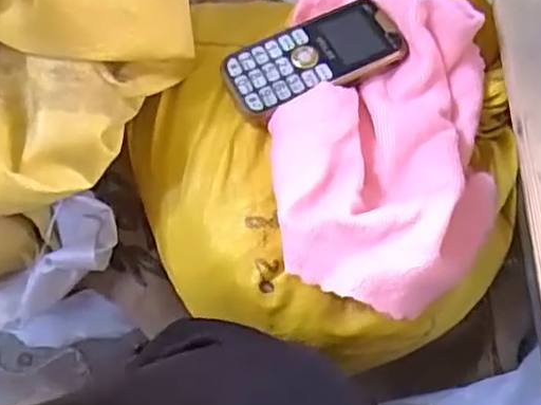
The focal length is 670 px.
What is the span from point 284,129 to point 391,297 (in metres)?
0.129

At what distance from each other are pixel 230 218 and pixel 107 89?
0.114m

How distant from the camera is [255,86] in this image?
1.490 ft

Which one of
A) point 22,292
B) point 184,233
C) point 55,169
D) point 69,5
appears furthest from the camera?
point 22,292

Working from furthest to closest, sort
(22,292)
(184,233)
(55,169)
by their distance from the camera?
(22,292) > (184,233) > (55,169)

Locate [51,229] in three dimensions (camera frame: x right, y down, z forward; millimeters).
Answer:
(-166, 20, 520)

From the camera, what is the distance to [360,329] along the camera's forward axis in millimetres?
433

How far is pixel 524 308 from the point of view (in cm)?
50.6

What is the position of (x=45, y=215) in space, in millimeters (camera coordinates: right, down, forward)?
(-165, 9, 505)

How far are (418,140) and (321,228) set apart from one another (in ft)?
0.345

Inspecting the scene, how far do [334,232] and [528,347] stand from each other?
0.204 m

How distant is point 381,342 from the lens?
44.1 cm

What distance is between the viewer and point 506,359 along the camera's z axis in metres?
0.508

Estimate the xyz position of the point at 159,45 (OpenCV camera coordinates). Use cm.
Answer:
(-7.4, -10.5, 44.5)

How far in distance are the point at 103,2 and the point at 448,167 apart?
23.6cm

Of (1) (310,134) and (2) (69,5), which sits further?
(1) (310,134)

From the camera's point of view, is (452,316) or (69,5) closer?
(69,5)

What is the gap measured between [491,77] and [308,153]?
0.515 feet

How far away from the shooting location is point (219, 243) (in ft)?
1.457

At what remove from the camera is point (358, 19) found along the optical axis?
1.555ft

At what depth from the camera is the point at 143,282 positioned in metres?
0.531

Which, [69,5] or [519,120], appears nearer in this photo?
[69,5]

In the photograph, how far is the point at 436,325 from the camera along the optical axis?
45.5 cm
